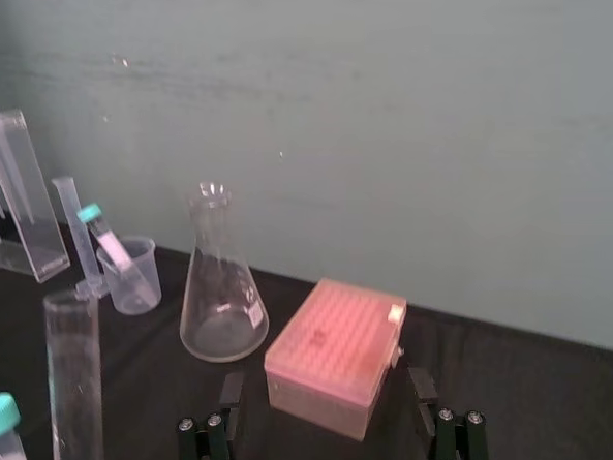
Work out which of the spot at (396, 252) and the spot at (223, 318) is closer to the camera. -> The spot at (223, 318).
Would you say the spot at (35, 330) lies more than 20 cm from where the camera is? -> Yes.
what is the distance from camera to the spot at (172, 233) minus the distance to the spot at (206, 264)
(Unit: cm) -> Roughly 58.3 cm.
